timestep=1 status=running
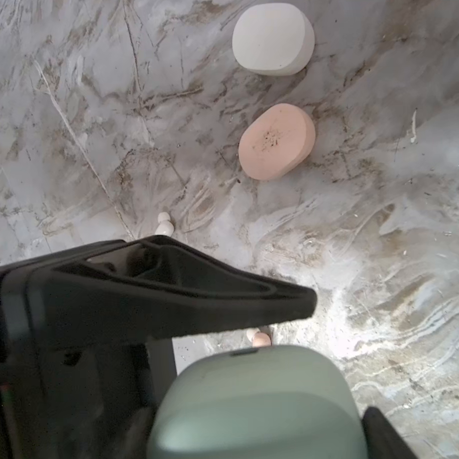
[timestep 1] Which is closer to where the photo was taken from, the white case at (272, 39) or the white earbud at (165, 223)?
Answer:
The nearer to the camera, of the white case at (272, 39) and the white earbud at (165, 223), is the white case.
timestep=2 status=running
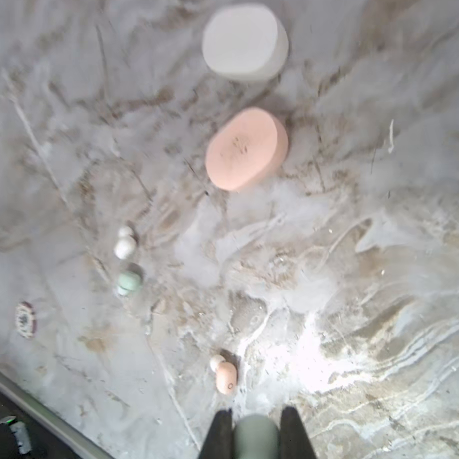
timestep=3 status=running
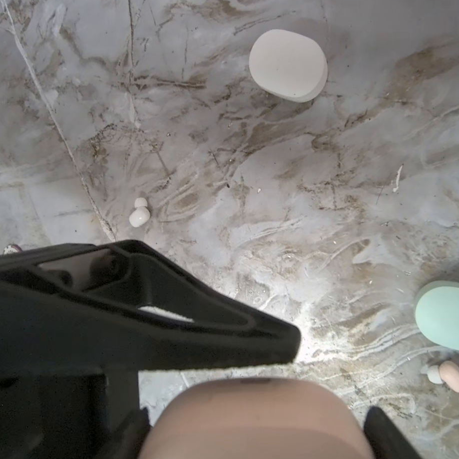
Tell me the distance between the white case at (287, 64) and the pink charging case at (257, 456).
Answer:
The white case at (287, 64) and the pink charging case at (257, 456) sit about 9.4 inches from each other.
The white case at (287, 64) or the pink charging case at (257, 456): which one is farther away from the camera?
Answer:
From the camera's viewpoint, the farther of the white case at (287, 64) and the pink charging case at (257, 456) is the white case.
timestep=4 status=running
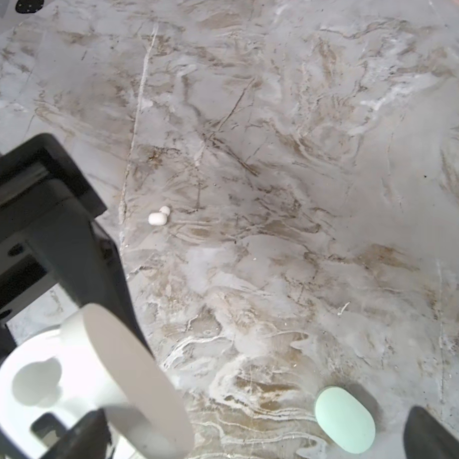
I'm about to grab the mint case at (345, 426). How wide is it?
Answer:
The physical width of the mint case at (345, 426) comes out to 1.6 inches.
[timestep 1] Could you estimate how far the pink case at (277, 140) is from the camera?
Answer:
The scene depth at the pink case at (277, 140) is 9.4 inches.
